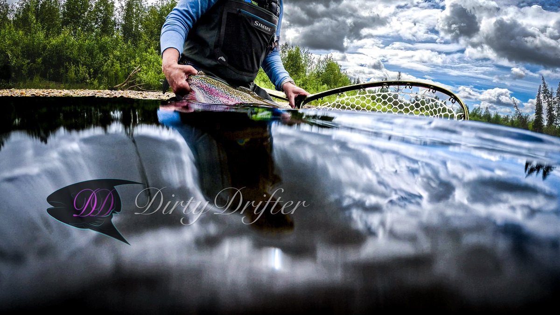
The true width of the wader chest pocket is 0.22 m.
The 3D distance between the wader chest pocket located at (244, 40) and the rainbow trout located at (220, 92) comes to 0.49 m.
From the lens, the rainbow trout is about 1.24 m away.
